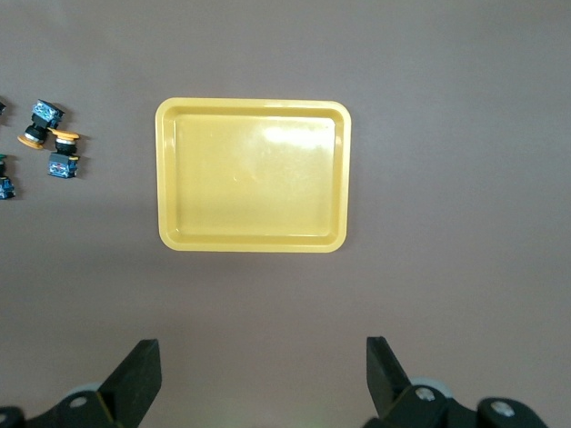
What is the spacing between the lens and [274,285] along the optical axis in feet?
2.191

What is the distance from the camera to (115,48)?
23.73 inches

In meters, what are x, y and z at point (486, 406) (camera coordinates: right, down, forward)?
(0.056, 0.054, 0.096)

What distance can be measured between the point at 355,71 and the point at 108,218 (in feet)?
1.701

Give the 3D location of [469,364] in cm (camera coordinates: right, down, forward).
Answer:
(37.0, 30.3, 69.7)

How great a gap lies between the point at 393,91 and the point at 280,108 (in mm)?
203

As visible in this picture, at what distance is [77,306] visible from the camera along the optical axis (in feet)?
2.193

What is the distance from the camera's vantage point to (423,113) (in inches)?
24.62

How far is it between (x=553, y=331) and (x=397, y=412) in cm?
79.5

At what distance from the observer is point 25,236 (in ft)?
2.125

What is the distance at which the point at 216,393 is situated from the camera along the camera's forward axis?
69.8 cm

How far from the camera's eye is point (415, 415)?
0.094 metres

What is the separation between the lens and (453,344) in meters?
0.690

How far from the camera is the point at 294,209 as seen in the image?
648 mm

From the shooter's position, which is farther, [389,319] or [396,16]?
[389,319]

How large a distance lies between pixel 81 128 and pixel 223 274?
1.196 ft

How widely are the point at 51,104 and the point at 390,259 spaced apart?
0.657 meters

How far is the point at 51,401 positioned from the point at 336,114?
0.783 m

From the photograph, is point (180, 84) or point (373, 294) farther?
point (373, 294)

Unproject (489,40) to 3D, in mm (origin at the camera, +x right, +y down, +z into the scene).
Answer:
(357, -304, 609)

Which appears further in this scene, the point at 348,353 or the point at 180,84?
the point at 348,353
